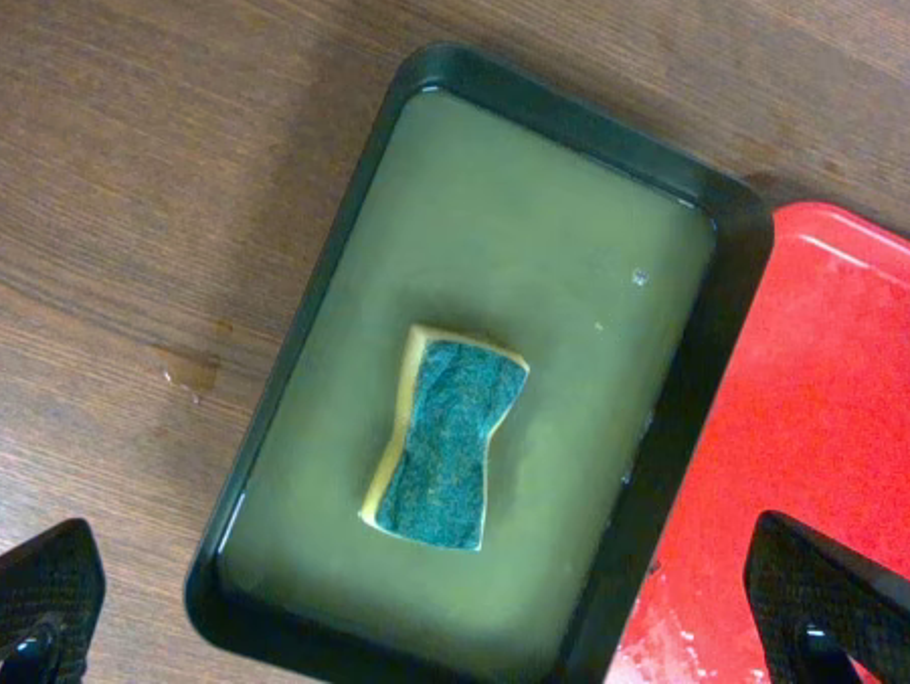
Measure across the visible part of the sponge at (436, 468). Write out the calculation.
Real size: about 9.2 cm
Edges: (417, 541), (472, 338)
Size in pixels = sqrt((472 - 417)^2 + (541 - 338)^2) = 210 px
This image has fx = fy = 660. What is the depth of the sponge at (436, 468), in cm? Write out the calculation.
Depth = focal length * real size / size in pixels = 660 * 9.2 / 210 = 28.9 cm
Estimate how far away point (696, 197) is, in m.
0.322
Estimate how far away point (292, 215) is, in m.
0.310
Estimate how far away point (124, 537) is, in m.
0.299
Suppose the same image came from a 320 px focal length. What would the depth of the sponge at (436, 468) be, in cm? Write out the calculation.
Depth = focal length * real size / size in pixels = 320 * 9.2 / 210 = 14.0 cm
